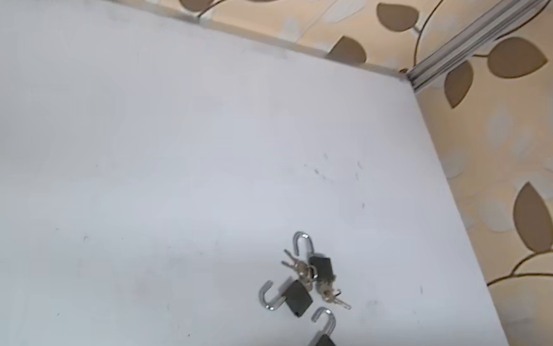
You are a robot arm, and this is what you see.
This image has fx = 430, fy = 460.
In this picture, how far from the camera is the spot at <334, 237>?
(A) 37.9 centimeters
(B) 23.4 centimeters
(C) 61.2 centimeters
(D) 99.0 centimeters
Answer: (C)
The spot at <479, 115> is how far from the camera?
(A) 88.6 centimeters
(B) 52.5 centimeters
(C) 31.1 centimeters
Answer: (A)
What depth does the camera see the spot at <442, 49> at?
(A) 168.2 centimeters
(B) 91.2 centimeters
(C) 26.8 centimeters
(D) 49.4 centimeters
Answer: (B)
